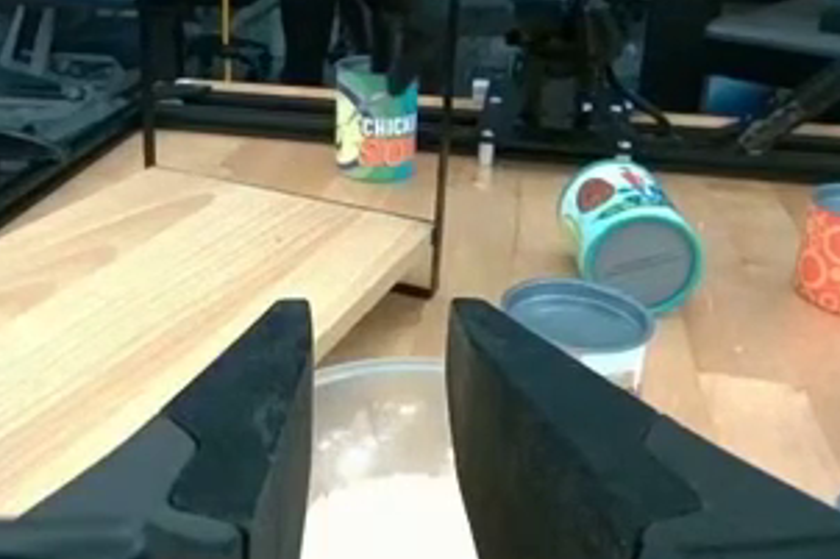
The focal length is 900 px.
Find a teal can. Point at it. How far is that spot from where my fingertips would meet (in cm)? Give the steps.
Where the fingertips would meet: pixel (375, 334), depth ≈ 11.0 cm
Teal can: pixel (374, 112), depth ≈ 66.1 cm
Forward = object depth − fingertip depth = 66.1 − 11.0 = 55.1 cm
Right of the fingertips ≈ 5.0 cm
Down from the fingertips ≈ -6.6 cm
Total distance = √(forward² + right² + down²) = √(55.1² + 5.0² + (-6.6)²) = 55.7 cm
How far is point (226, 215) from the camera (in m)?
0.513
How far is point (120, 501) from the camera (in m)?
0.060
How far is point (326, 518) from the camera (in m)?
0.328
